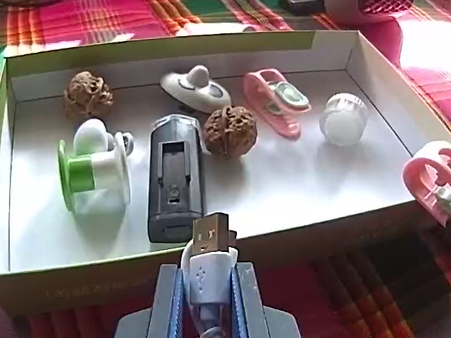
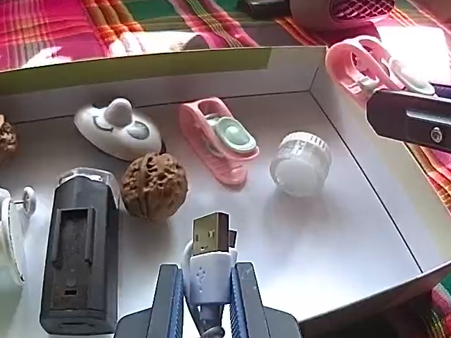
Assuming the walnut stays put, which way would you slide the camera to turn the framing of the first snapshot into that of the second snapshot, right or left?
Right
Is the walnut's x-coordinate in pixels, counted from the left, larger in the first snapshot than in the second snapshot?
Yes
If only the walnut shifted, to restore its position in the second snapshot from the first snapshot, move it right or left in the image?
Left
